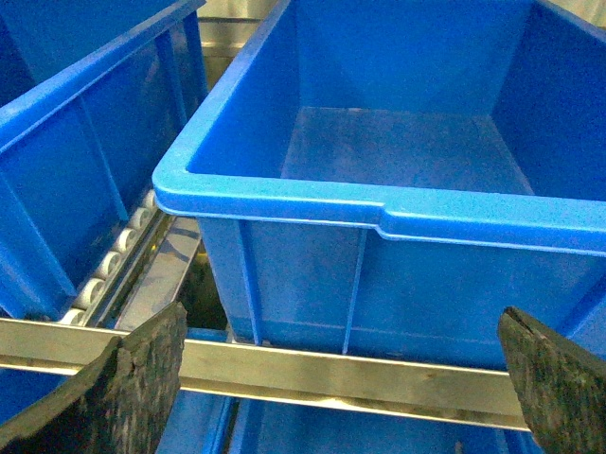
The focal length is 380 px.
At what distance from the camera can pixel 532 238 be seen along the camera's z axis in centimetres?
15.3

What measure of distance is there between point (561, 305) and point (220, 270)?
0.637ft

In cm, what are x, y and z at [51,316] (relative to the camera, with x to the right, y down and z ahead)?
(-20.6, 7.0, 30.8)

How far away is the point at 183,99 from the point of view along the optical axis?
0.49 m

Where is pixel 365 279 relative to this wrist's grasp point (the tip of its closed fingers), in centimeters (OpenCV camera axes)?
(2.7, 0.6, 11.3)

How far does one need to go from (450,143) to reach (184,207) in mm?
465

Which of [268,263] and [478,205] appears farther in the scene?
[268,263]

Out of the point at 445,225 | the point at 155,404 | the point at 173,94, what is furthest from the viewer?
the point at 173,94

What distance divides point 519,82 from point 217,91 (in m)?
0.43

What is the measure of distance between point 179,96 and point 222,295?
32.8cm

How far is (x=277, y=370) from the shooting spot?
0.27m

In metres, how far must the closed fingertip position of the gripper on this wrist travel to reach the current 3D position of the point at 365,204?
0.07

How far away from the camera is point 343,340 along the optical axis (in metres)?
0.27

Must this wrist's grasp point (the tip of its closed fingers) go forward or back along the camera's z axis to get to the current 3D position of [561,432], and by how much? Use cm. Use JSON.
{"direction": "back", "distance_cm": 2.1}

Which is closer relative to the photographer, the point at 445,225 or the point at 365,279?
the point at 445,225

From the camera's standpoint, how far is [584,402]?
7.4 centimetres

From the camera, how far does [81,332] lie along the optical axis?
0.29 metres

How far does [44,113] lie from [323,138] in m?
0.36

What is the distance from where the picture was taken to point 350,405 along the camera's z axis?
275 millimetres

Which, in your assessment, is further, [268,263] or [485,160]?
[485,160]

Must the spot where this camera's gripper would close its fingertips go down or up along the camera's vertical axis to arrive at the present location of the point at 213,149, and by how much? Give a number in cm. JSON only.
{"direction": "up", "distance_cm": 7.1}

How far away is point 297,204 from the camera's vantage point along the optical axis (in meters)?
0.17

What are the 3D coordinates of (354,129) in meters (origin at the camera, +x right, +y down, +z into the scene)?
(0.079, -0.156, 0.572)

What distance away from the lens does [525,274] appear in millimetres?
189

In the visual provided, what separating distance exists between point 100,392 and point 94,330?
25.3 cm

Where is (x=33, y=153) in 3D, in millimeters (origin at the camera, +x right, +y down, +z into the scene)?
(-184, -53, 256)

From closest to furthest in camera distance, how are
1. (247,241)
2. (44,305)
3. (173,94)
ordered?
1. (247,241)
2. (44,305)
3. (173,94)
